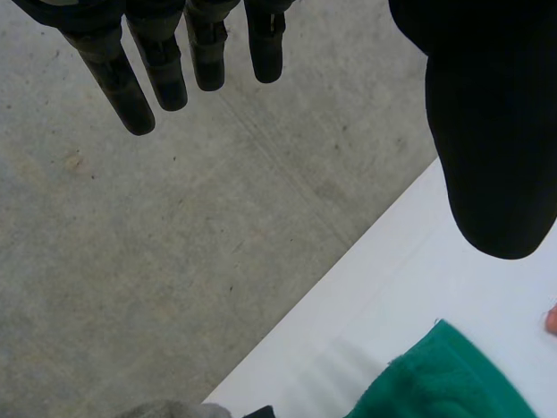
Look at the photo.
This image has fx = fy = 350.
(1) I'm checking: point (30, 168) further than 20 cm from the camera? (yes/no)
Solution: Yes
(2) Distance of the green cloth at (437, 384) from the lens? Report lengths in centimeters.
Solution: 25.9 cm
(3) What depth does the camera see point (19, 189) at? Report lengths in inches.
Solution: 19.7 in
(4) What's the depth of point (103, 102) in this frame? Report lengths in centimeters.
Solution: 53.4 cm
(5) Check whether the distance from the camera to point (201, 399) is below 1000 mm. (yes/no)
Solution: Yes
